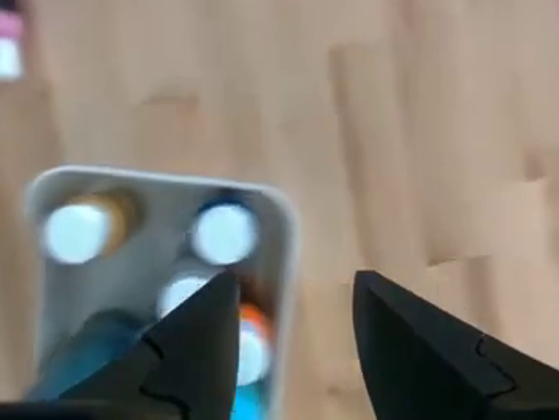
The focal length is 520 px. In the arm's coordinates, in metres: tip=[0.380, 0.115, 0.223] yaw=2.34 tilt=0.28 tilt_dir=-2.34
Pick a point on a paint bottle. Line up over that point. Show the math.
Paint bottle: pixel (2, 34)
Going straight down, the gripper lands at: (280, 215)
Gap right in the picture ≈ -0.162 m
Gap up in the picture ≈ 0.103 m
Picture right, in the arm's axes = (cos(yaw), sin(yaw)) = (cos(2.34), sin(2.34)) = (-0.696, 0.718)
Picture up, in the arm's axes = (-sin(yaw), cos(yaw)) = (-0.718, -0.696)
Move = gap right × picture right + gap up × picture up = -0.162 × (-0.696, 0.718) + 0.103 × (-0.718, -0.696) = (0.039, -0.188) m
New position = tip + move = (0.380, 0.115) + (0.039, -0.188) = (0.419, -0.073) m
Distance to move = √(0.039² + (-0.188)²) = 0.192 m
Already lined up (within 0.02 m)? 0.192 ≥ 0.02, so no
